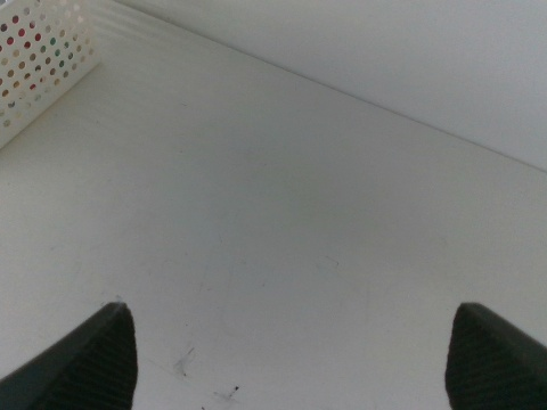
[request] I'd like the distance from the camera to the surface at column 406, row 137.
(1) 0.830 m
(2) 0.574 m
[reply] 2
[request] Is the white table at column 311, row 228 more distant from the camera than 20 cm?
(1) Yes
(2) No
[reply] 1
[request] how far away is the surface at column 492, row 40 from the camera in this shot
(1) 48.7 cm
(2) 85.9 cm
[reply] 1
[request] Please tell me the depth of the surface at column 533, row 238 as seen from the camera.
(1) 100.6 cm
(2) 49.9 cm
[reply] 2
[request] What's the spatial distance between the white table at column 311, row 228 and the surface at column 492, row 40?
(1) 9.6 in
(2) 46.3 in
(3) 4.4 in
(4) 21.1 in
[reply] 1
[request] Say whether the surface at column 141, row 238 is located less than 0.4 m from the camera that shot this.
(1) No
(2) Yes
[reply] 1
